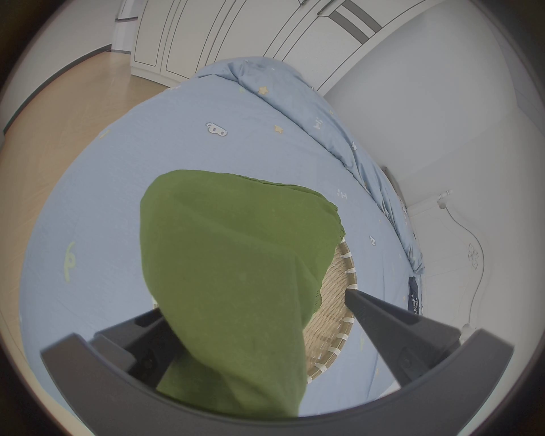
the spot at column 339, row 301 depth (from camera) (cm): 21.1
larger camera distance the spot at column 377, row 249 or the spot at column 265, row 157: spot at column 377, row 249
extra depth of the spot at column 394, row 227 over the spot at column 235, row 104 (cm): 37.3
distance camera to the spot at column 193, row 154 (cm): 23.6
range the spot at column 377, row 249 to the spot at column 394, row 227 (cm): 40.6
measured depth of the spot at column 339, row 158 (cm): 57.7
